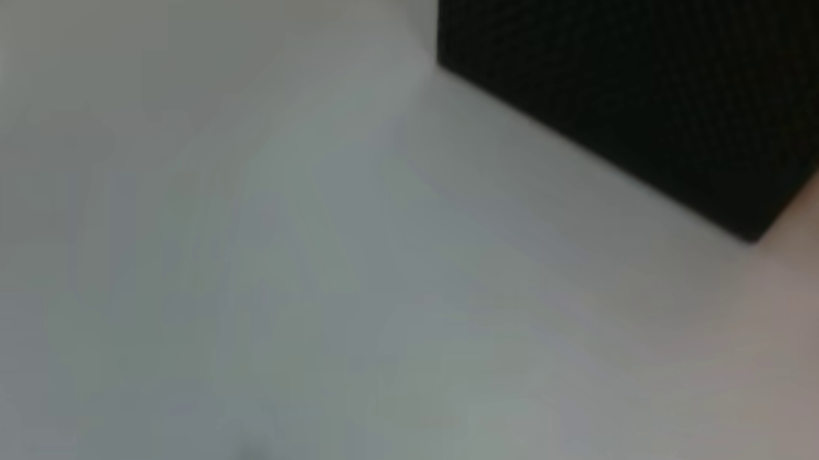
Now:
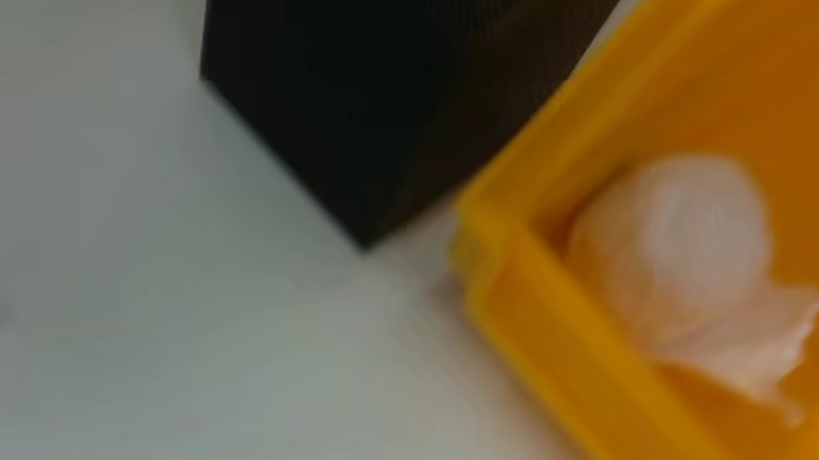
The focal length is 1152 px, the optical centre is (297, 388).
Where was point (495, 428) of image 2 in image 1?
out of view
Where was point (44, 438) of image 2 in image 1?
out of view
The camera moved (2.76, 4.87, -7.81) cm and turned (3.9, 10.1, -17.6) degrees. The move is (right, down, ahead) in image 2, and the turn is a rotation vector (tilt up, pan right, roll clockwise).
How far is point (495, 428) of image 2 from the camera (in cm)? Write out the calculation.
In image 1: out of view, so can't triangulate
Depth ≈ 30.0 cm
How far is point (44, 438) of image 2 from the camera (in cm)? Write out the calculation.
In image 1: out of view, so can't triangulate
Depth ≈ 28.2 cm
